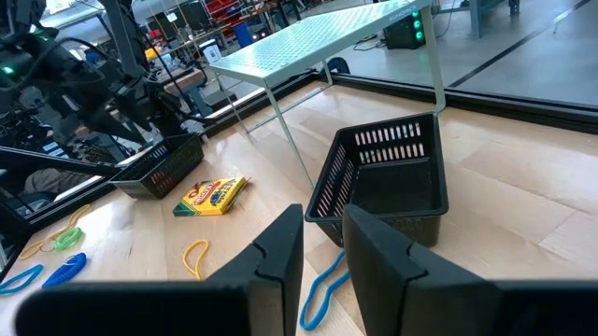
Would you say the yellow-green crayon box @ column 208, row 200 is left or right of the gripper?
=> Relative to the gripper, the yellow-green crayon box @ column 208, row 200 is on the left.
Looking down the gripper's axis, how far ahead of the tips is the black basket @ column 383, row 171?
=> The forward distance from the fingertips along the tool axis to the black basket @ column 383, row 171 is 23.6 cm.
Left/right offset of the black basket @ column 383, row 171 with respect to the end effector?
=> The left/right displacement of the black basket @ column 383, row 171 relative to the tool tip is 9.0 cm to the right.
Compute the depth of the yellow-green crayon box @ column 208, row 200 in camera coordinates.
=> In camera coordinates, the yellow-green crayon box @ column 208, row 200 has a depth of 44.1 cm.
